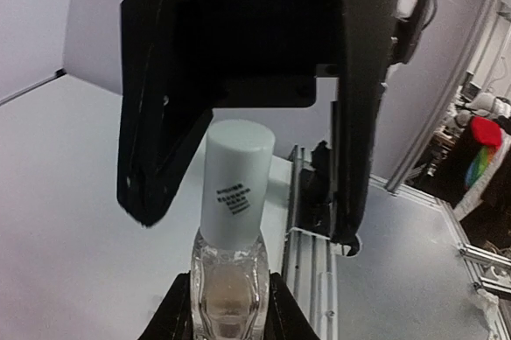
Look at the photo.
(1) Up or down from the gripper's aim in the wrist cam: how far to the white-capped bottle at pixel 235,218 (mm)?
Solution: Up: 39 mm
